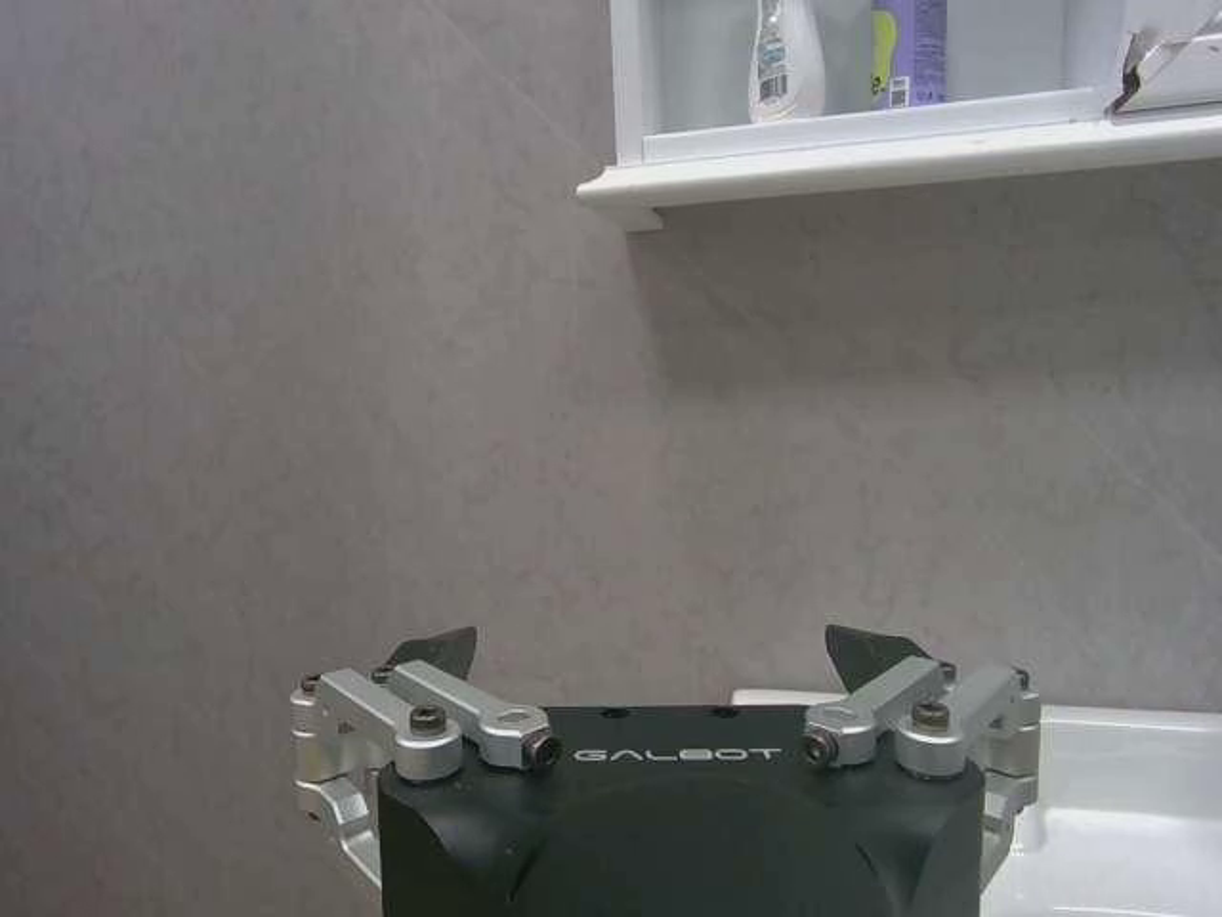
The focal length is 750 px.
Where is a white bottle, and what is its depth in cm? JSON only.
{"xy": [787, 58], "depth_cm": 44.7}
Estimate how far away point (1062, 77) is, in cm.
48.7
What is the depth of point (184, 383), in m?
0.69
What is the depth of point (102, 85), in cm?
66.0
